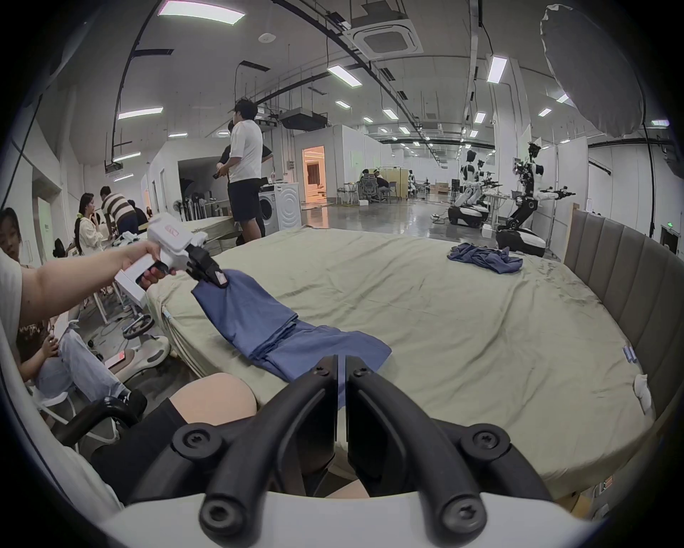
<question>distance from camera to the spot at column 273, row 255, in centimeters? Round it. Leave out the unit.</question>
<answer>96</answer>
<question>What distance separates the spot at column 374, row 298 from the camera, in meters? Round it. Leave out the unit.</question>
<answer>0.57</answer>
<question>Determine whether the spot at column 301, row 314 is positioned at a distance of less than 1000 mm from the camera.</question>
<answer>yes</answer>
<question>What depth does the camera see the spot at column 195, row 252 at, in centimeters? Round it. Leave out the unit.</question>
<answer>36</answer>
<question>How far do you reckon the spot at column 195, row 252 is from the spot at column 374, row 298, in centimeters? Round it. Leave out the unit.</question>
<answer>47</answer>
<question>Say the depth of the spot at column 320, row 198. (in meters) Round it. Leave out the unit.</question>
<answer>7.59</answer>
